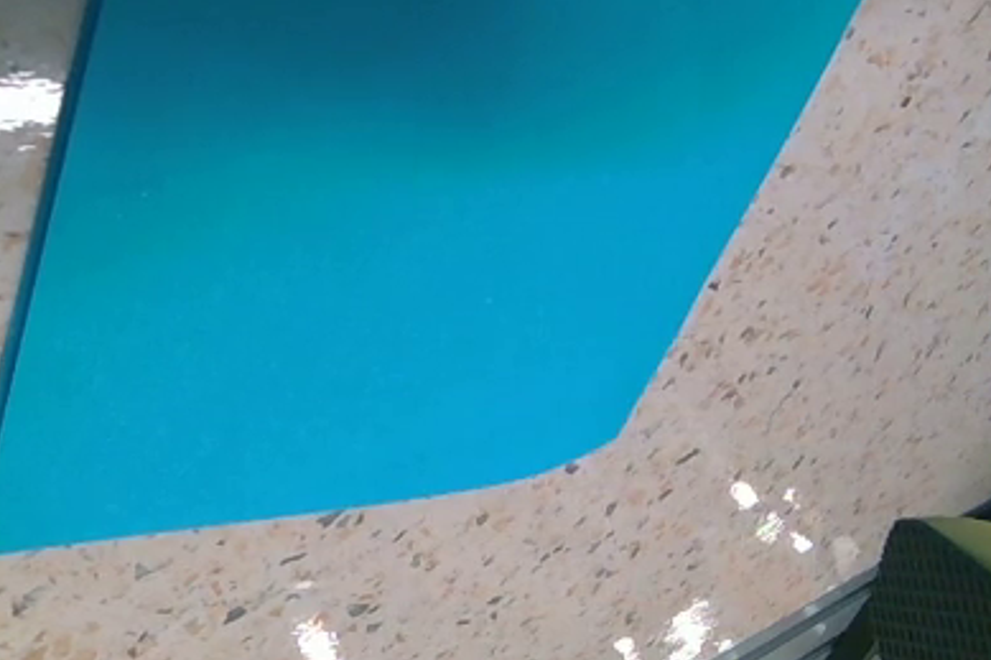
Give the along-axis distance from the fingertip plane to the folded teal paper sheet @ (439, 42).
0.022 metres from the fingertips.

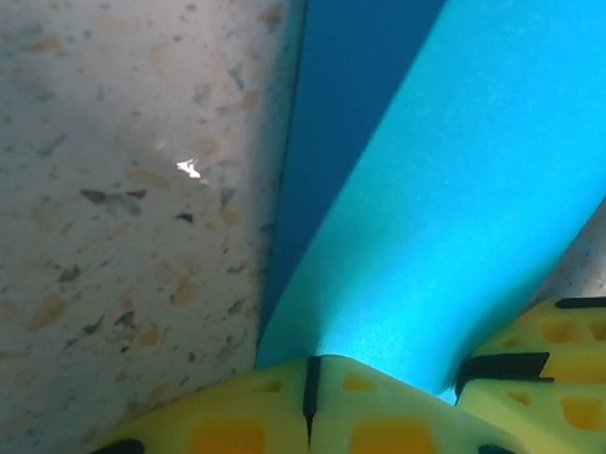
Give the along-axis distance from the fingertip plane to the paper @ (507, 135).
0.025 metres from the fingertips.

